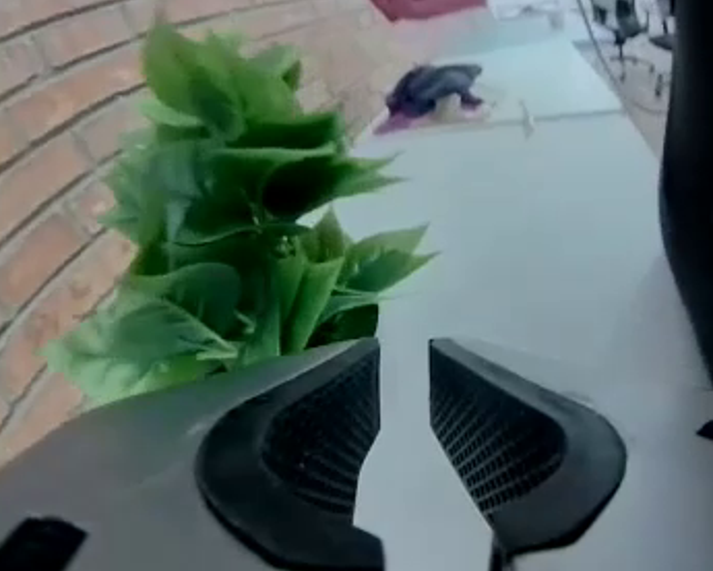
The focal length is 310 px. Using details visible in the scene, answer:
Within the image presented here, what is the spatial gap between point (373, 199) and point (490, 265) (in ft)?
0.847

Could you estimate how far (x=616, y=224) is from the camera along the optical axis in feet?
0.951

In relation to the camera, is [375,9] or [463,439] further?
[375,9]

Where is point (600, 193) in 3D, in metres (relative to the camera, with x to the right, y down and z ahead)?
(0.321, -0.104, 0.327)

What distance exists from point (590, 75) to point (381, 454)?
2.967 ft

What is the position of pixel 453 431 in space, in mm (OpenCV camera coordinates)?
(31, 50, 104)

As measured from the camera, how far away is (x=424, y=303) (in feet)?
1.137

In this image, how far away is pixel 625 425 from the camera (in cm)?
18.9

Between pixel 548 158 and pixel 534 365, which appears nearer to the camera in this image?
pixel 534 365

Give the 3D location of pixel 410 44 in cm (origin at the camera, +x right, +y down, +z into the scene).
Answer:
(19.3, -94.5, 98.4)

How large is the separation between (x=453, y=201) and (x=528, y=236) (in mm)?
136

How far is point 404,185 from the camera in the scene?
520mm

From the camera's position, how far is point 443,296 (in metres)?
0.340

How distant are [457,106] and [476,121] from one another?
0.060 m

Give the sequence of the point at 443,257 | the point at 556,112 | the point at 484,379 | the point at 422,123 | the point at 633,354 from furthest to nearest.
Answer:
the point at 422,123
the point at 556,112
the point at 443,257
the point at 633,354
the point at 484,379

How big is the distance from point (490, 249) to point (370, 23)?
84.6 centimetres

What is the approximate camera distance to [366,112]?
77.2cm

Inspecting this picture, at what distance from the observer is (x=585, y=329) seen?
24.7cm

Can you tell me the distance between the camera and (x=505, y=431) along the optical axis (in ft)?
0.252

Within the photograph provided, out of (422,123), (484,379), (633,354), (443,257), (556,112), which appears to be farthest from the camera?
(422,123)

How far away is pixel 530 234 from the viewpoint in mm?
340

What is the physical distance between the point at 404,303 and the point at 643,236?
0.285 meters

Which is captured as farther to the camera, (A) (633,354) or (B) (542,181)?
(B) (542,181)
